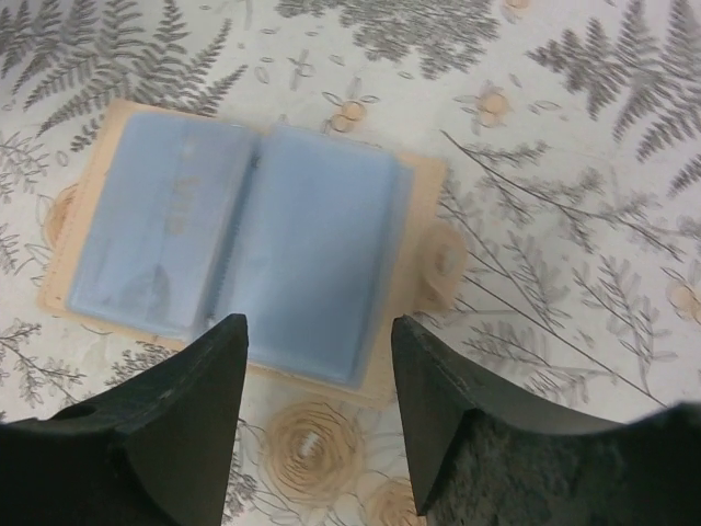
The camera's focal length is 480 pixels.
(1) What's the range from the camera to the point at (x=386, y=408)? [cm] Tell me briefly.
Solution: It's about 19 cm away.
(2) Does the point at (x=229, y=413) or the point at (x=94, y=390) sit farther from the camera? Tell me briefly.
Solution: It would be the point at (x=94, y=390).
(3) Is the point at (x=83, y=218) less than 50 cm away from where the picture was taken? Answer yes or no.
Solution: yes
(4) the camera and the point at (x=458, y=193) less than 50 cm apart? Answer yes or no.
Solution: yes
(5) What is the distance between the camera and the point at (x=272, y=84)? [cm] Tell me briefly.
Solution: Roughly 22 cm from the viewpoint.
